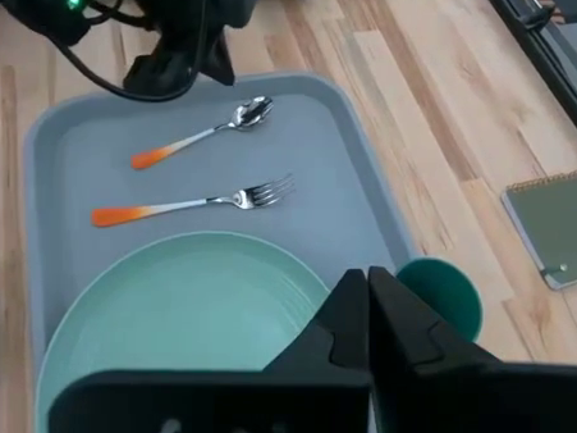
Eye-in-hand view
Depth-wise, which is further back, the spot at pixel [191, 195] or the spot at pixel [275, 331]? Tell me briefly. I'd go with the spot at pixel [191, 195].
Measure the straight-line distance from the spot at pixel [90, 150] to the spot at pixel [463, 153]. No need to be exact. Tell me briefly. That's roughly 458 millimetres.
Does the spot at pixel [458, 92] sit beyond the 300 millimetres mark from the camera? yes
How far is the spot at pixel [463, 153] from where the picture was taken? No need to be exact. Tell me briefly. Looks like 525 millimetres.
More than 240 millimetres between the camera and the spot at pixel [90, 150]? yes
